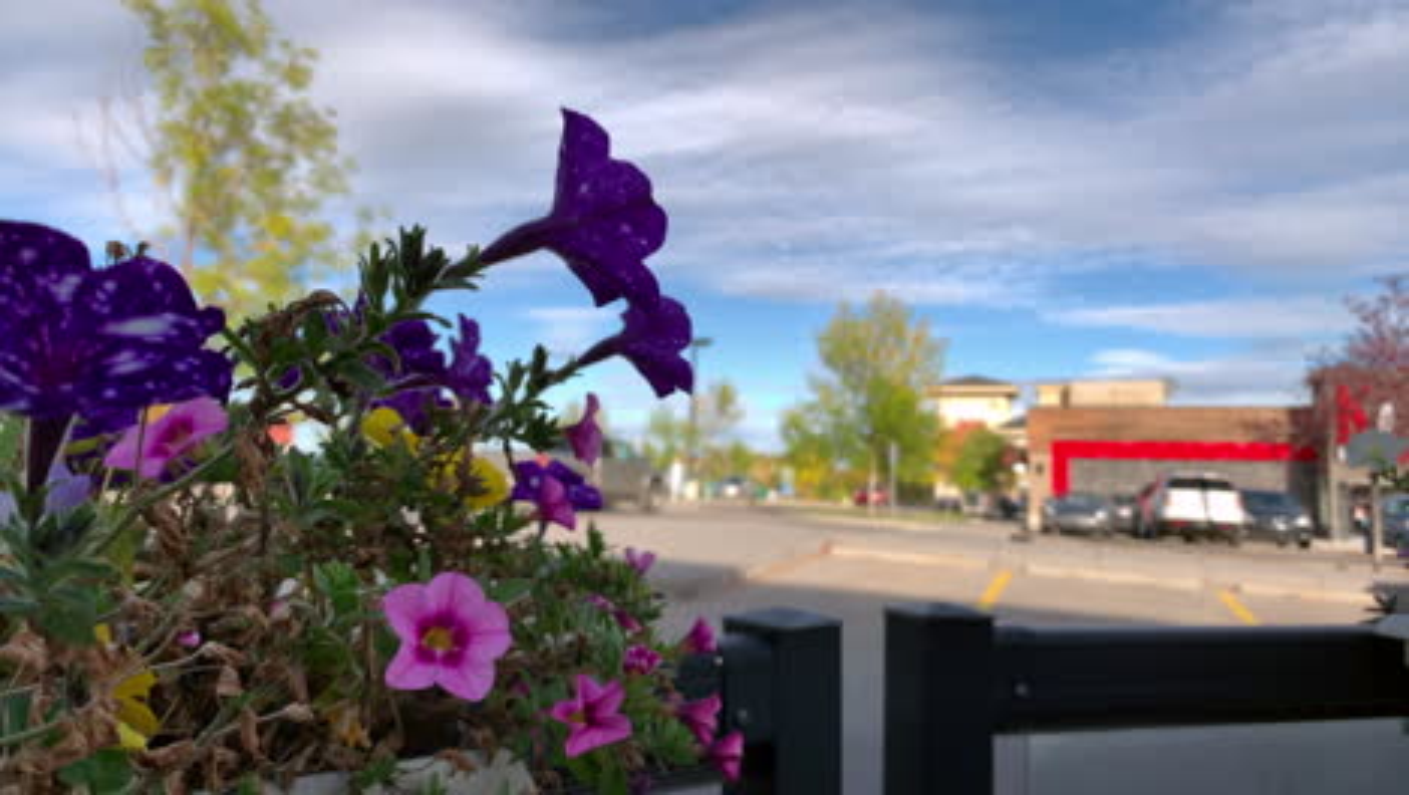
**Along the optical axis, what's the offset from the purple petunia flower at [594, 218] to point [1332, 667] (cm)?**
8.7 cm.

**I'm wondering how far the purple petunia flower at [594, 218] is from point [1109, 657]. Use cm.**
24.7 cm.

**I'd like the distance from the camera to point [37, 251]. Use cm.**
44.2 cm.

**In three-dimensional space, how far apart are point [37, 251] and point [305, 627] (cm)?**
13.8 cm.

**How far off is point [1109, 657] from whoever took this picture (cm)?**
54.0 cm.

